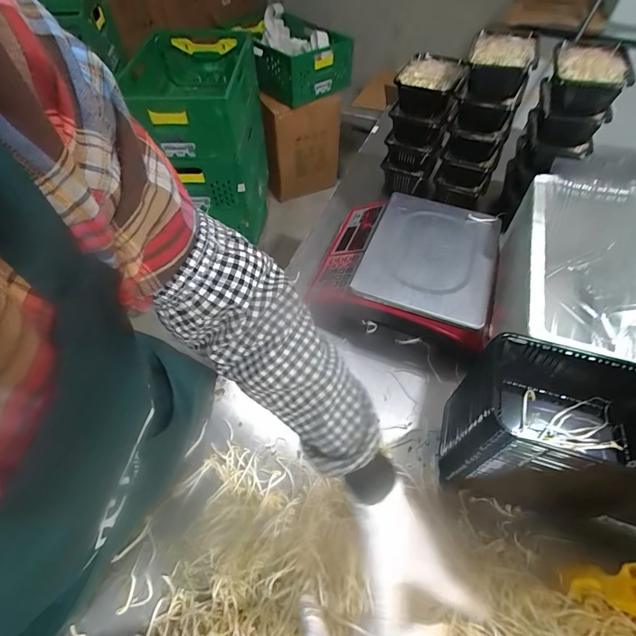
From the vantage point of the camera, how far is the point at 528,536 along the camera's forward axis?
19.32 inches

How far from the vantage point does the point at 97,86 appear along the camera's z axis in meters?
0.208

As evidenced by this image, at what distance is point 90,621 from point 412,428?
0.478m

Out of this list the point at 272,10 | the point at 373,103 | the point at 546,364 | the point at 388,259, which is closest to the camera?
the point at 546,364

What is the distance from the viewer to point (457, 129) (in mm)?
773

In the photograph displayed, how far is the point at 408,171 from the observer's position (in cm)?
89.1

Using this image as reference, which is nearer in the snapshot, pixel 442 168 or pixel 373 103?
pixel 442 168

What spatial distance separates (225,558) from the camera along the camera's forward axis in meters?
0.462

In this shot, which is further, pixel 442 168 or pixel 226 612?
pixel 442 168

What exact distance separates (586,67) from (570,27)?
4.897 feet

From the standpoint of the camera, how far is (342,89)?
194.7 centimetres

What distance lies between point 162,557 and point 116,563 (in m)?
0.058

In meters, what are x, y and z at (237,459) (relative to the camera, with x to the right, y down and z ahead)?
(-0.118, 0.207, 0.543)

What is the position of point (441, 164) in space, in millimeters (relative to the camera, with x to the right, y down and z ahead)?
(279, -348, 840)

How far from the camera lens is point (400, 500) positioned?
0.350m

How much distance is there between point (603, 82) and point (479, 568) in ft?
2.543

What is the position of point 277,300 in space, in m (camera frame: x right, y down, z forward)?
(-0.036, -0.015, 0.332)

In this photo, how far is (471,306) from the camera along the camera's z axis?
23.25 inches

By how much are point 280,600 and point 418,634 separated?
15.7 cm

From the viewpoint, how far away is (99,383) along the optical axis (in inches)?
10.28

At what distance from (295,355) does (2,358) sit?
7.97 inches

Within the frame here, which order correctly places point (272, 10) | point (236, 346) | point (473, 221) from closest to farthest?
point (236, 346), point (473, 221), point (272, 10)
